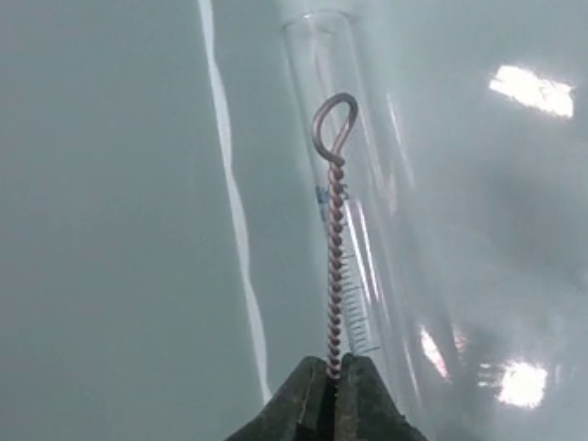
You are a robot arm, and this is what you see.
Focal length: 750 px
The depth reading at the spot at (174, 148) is 19.1 cm.
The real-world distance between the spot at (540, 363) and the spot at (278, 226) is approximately 9.0 cm.
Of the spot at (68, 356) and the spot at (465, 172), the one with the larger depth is the spot at (465, 172).
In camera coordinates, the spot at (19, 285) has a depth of 14.3 cm.
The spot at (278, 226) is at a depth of 22.4 cm.
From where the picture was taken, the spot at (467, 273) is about 22.7 cm away.
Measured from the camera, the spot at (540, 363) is 22.2 cm away.
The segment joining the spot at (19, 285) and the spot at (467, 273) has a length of 13.3 cm.
